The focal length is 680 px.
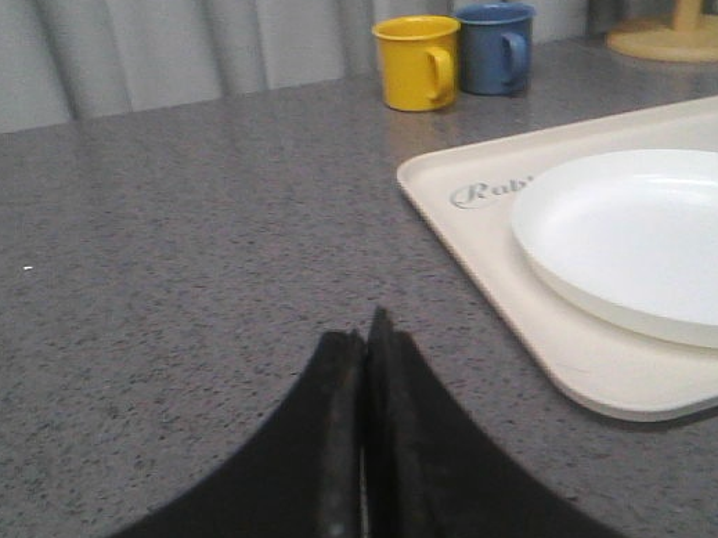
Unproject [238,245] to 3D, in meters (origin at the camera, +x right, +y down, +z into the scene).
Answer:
(-0.076, -0.015, 0.427)

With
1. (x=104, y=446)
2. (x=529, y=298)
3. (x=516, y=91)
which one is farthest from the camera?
(x=516, y=91)

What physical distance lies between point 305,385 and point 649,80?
2.000 feet

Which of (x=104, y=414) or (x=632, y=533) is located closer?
(x=632, y=533)

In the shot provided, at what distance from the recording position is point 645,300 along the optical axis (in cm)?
33.0

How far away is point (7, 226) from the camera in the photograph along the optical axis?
19.02 inches

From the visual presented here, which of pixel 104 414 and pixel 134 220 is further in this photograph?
pixel 134 220

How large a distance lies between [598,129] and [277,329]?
306mm

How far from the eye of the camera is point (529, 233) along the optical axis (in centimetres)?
37.8

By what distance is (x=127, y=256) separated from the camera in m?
0.43

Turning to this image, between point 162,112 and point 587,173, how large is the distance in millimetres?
431

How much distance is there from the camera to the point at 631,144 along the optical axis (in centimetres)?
49.0

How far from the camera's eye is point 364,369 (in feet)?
0.37

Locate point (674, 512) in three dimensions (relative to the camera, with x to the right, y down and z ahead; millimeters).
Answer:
(108, 83, 238)

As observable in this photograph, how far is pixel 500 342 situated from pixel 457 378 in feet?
0.11

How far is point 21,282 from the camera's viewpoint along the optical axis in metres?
0.41

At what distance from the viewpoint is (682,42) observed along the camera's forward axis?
0.66 meters

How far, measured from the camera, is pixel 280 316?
358 mm

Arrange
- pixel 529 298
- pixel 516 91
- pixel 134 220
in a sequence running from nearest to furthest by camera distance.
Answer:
pixel 529 298, pixel 134 220, pixel 516 91

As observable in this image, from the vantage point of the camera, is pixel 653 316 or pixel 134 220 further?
pixel 134 220

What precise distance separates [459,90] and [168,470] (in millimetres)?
474

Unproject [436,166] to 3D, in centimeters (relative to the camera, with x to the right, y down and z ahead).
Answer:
(5.6, -7.4, 48.4)

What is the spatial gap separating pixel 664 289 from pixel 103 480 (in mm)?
269
